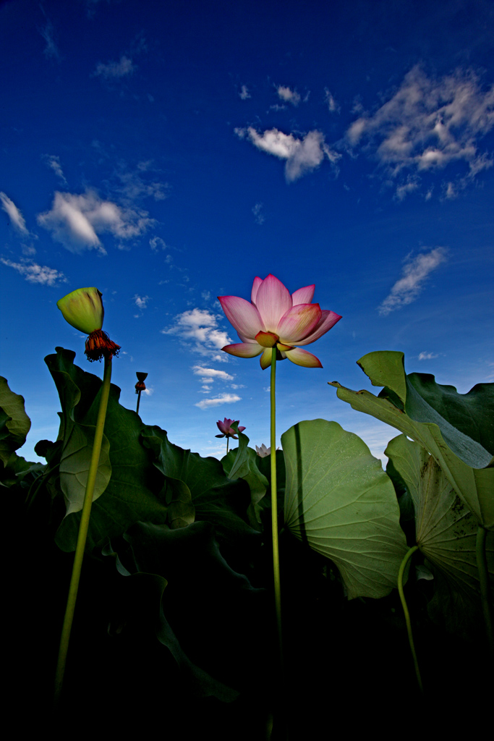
- Planning a pinch grasp: is the lotus petal at [242, 315] narrower than the 6.8cm finger gap?
= Yes
- Planning a pinch grasp on the pink lotus flower at [277, 323]: how wide is it? (in centimetres) Number only.
= 20.3
- Distance, the pink lotus flower at [277, 323] to the lotus seed pod on stalk at [88, 320]? (in centimetres) Number only.
= 36.7
- I need to know which of the lotus seed pod on stalk at [88, 320] and the lotus petal at [242, 315] is farther from the camera.
= lotus petal
- length the lotus seed pod on stalk at [88, 320] please
(in centimetres) Number only.
= 9.5
